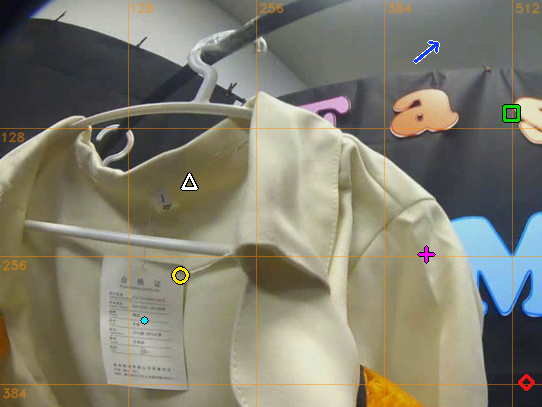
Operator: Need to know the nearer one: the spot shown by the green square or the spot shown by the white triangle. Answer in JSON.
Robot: {"value": "spot shown by the white triangle"}
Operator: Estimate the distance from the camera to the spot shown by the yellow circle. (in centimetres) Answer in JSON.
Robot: {"value_cm": 17.0}
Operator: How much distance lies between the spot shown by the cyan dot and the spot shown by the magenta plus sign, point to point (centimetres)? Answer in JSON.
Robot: {"value_cm": 17.1}
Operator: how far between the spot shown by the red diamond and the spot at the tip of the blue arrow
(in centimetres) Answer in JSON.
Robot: {"value_cm": 253.9}
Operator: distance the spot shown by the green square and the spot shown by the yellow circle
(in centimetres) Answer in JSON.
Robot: {"value_cm": 97.1}
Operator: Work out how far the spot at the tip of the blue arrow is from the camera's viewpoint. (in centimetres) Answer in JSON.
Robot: {"value_cm": 174.2}
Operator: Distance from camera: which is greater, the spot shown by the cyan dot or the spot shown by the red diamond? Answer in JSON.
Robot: {"value": "spot shown by the red diamond"}
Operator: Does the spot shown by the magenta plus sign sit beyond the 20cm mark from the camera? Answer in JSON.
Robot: {"value": false}
